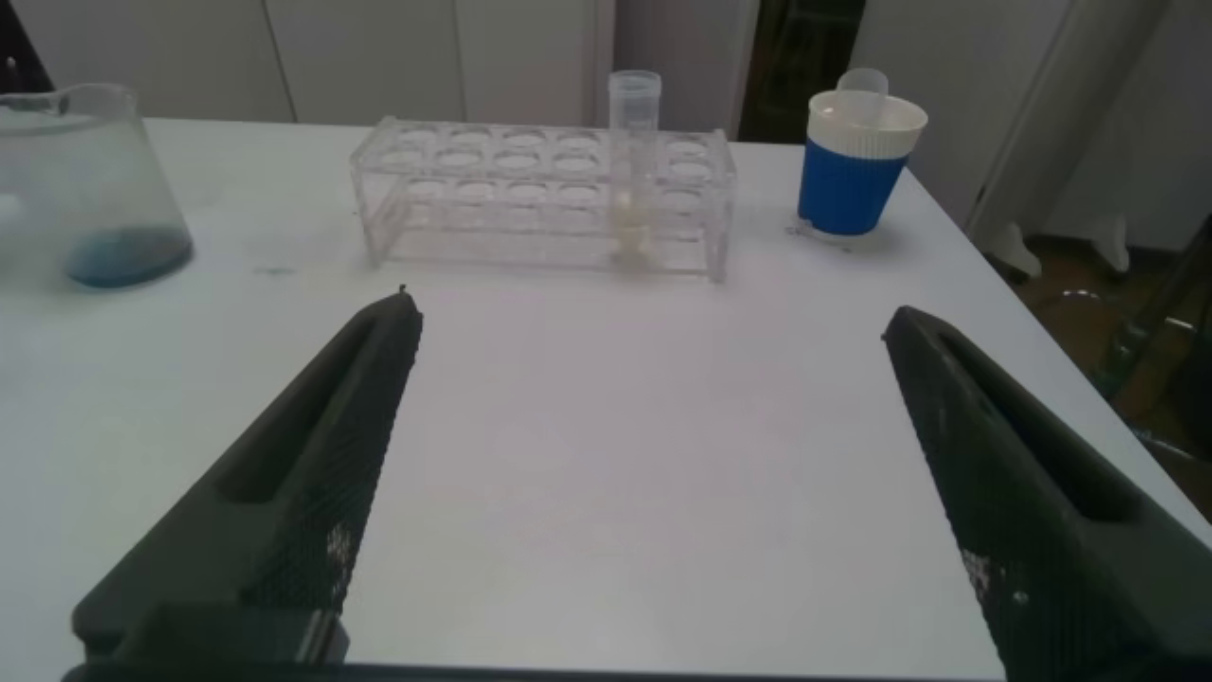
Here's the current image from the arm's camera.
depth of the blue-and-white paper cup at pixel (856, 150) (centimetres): 40.7
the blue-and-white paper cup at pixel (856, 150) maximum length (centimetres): 9.8
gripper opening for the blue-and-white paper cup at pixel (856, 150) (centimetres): 6.2
